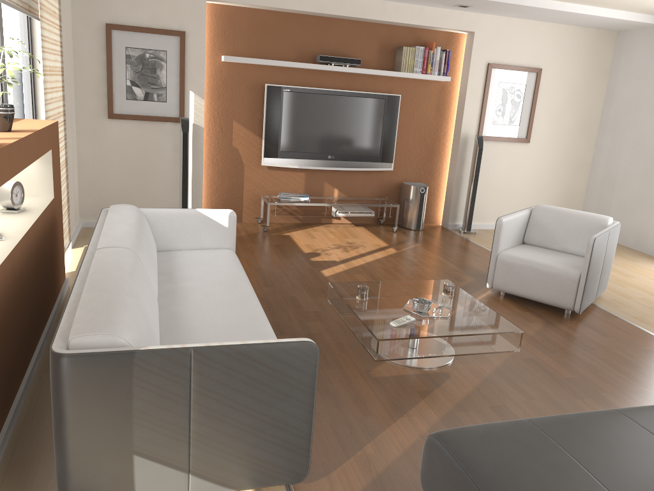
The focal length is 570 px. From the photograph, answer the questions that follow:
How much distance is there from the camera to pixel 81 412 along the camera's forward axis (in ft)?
6.19

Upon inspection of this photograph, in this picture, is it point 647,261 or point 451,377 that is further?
point 647,261

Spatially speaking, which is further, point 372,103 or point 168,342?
point 372,103

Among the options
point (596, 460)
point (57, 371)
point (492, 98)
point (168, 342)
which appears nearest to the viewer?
point (57, 371)

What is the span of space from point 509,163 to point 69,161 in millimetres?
4990

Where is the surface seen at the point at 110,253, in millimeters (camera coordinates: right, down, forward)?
(-1043, 39, 2732)

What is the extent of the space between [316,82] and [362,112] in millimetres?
623

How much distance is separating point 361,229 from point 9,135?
169 inches

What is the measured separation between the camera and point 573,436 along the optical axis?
7.07 feet

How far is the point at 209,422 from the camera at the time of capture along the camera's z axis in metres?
2.03

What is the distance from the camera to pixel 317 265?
516 cm

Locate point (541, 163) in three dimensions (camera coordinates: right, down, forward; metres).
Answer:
(2.72, -1.03, 7.18)

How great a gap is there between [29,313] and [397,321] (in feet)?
6.44

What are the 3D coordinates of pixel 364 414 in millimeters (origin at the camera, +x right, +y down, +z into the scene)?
(187, 843, 2828)

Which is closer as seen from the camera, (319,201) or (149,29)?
(149,29)

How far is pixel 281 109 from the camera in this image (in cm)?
622

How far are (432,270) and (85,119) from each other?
3.67m

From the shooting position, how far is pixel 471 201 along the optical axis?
22.2ft

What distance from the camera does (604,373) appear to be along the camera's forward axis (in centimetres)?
348

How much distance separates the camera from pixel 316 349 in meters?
2.09

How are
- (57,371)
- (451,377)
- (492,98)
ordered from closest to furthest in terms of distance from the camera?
(57,371), (451,377), (492,98)

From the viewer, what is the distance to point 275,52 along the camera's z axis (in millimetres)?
6126

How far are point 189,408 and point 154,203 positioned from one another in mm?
4295
